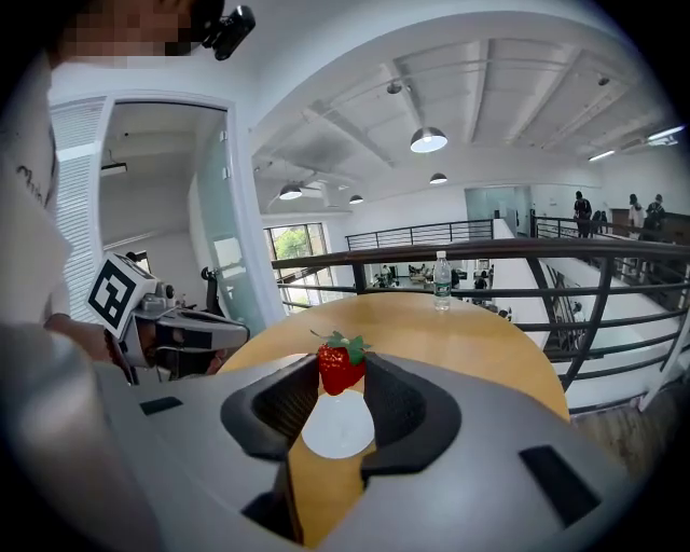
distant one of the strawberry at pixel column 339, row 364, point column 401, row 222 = point column 401, row 222
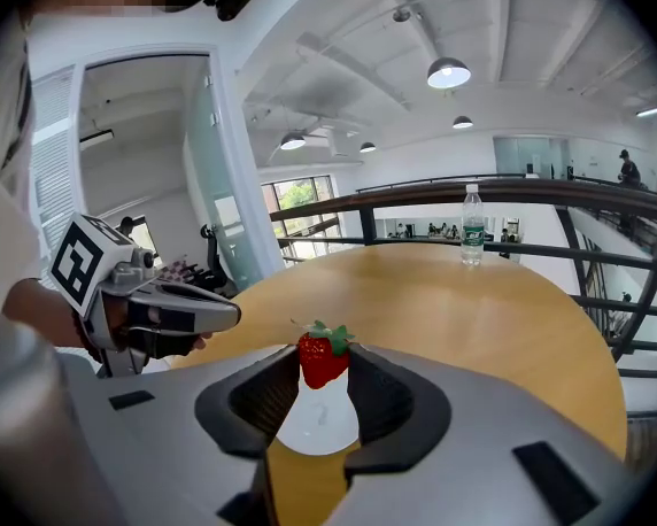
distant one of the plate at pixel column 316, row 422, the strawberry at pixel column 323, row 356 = the plate
